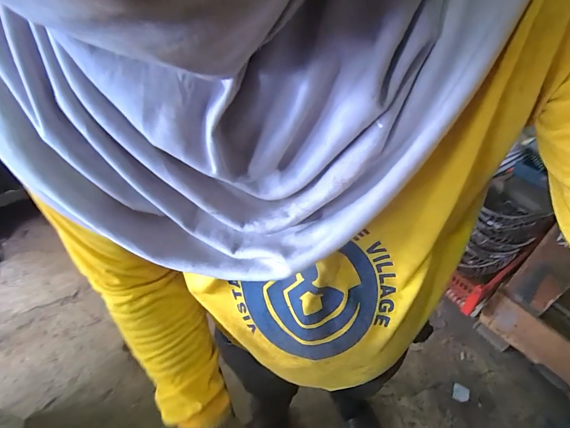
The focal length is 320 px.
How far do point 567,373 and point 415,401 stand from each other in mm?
475

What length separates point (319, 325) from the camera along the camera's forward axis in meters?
0.273

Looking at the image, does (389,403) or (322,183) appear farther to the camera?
(389,403)

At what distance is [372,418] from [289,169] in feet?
3.748

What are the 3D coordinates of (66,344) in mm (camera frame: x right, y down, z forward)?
(-850, 509, 1302)

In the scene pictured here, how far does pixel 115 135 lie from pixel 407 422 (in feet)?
4.109

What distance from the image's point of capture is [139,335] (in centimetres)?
37.7

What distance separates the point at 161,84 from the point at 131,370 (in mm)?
1345

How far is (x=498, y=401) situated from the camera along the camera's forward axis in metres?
1.067

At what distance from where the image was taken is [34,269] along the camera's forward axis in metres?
1.611

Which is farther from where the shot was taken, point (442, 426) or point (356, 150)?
point (442, 426)

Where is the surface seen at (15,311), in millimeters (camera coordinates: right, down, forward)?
(-1139, 413, 1423)

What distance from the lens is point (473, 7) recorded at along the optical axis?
12.8 centimetres

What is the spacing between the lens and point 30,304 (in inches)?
57.67

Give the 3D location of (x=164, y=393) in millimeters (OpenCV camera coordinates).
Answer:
(-140, 210, 385)

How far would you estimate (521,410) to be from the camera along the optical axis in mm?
1037

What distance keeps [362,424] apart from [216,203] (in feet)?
3.722

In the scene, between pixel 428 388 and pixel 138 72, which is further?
pixel 428 388

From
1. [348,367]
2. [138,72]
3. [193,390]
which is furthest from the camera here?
[193,390]

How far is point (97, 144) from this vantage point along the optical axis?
18.7 cm

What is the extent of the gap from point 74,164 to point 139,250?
6.5 cm

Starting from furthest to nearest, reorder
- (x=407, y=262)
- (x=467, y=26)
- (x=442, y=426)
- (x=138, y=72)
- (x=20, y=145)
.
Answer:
1. (x=442, y=426)
2. (x=407, y=262)
3. (x=20, y=145)
4. (x=138, y=72)
5. (x=467, y=26)

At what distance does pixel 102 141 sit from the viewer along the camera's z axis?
187 millimetres
